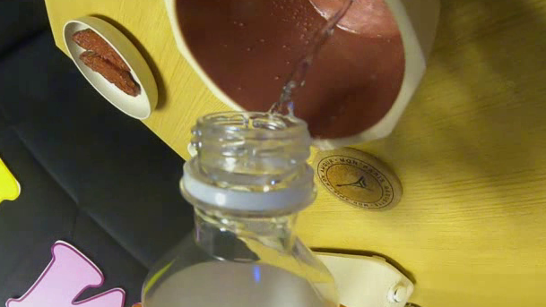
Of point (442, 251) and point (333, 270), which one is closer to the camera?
point (442, 251)

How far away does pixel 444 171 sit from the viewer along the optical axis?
0.703 ft

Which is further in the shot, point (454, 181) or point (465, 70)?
point (454, 181)

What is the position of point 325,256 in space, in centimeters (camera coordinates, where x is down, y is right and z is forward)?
(19.0, 8.8, 44.7)

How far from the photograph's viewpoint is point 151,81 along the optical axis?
1.146 ft

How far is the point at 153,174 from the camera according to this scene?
24.70 inches

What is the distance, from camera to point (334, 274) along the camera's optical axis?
390 mm

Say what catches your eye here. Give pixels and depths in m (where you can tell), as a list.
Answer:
- bottle (241, 265)
- thin stream (313, 55)
- small dish (110, 67): 0.371 m
- small round coaster (359, 180): 0.286 m
- wooden table (521, 140)

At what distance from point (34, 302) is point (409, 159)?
0.787 metres

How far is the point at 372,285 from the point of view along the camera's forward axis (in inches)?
12.92

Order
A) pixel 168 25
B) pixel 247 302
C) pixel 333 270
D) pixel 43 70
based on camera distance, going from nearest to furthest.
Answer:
pixel 247 302 < pixel 168 25 < pixel 333 270 < pixel 43 70

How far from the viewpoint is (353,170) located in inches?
10.99

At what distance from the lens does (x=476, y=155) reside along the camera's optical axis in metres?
0.182

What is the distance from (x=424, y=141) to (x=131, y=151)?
2.003ft

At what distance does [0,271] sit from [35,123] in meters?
0.443

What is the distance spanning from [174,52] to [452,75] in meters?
0.275

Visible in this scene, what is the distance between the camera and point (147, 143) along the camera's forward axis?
0.645 m

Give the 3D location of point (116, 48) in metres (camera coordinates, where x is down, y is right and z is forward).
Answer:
(-0.147, -0.178, 0.289)
